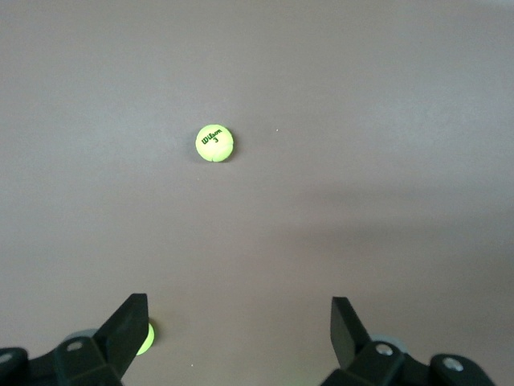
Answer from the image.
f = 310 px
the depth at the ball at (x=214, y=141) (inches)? Approximately 21.7 in
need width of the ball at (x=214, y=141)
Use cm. Approximately 6.8 cm
